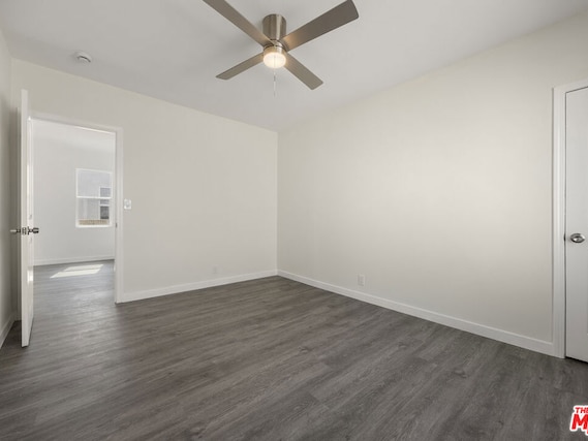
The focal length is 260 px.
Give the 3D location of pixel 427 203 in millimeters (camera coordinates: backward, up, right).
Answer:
(-2890, 185, 1471)

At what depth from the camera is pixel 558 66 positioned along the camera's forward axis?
6.97ft

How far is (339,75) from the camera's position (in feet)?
9.41

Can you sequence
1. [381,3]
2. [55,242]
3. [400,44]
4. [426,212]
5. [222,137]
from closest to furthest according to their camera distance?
[381,3] → [400,44] → [426,212] → [222,137] → [55,242]

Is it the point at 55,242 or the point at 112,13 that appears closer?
the point at 112,13

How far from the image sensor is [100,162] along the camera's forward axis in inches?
250

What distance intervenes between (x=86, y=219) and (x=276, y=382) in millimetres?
6819

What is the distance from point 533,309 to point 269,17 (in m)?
3.22

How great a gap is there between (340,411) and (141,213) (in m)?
3.26

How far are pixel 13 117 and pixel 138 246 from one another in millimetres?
1813

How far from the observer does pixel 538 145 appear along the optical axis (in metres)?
2.21

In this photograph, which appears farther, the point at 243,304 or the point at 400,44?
the point at 243,304

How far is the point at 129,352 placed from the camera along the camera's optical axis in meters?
2.08

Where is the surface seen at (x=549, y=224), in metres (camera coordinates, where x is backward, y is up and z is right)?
(-2.17, -0.03, 2.10)

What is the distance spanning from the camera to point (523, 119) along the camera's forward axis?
2.28 metres

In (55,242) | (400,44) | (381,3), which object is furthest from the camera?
(55,242)

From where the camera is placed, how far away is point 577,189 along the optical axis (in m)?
2.06

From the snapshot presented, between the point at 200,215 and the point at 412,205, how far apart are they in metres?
2.98

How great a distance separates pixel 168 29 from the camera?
7.05 feet

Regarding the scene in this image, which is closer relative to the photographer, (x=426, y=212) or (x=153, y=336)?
(x=153, y=336)

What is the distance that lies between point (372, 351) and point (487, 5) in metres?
2.81

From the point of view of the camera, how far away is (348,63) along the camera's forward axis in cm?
263

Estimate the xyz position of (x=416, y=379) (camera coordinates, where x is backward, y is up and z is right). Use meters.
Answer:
(-1.82, -1.11, 0.86)
